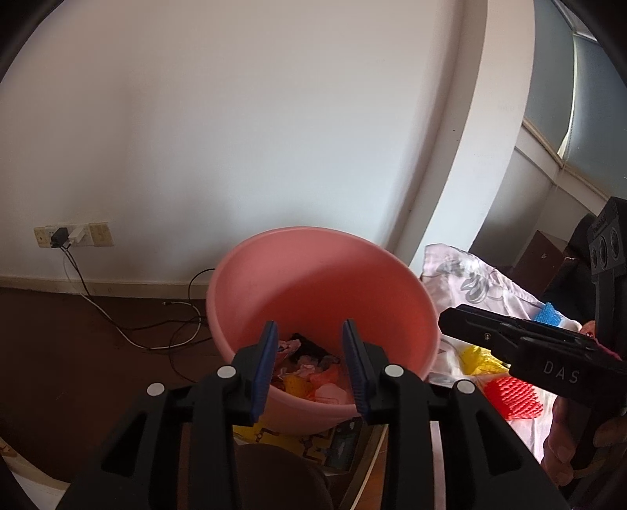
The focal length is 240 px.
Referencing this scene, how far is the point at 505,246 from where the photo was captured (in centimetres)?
125.2

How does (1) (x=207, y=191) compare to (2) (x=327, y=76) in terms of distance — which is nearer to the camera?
(2) (x=327, y=76)

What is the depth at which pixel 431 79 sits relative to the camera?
473 mm

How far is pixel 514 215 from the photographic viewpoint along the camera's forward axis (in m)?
1.082

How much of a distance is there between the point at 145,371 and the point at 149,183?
1.846ft

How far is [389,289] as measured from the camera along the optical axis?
0.955ft

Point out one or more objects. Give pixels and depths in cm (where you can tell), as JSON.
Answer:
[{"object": "dark brown floor", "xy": [78, 353]}, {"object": "red ribbed foam net", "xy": [513, 398]}, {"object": "pink basin", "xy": [321, 283], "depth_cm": 34.4}]

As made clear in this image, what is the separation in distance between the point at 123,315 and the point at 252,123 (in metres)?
0.783

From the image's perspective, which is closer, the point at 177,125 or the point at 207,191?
the point at 177,125

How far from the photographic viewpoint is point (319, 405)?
13.9 cm

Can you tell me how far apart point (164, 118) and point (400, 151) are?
0.652 meters

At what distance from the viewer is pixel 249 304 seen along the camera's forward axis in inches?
11.74

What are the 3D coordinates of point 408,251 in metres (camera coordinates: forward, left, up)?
(0.778, -0.329, 0.048)

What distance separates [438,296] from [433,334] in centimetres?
10.8

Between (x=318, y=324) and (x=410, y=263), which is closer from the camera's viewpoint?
(x=318, y=324)

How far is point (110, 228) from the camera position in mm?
563

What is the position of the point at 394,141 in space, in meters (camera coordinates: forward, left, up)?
(0.599, -0.234, 0.356)

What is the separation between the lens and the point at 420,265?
78.6 centimetres
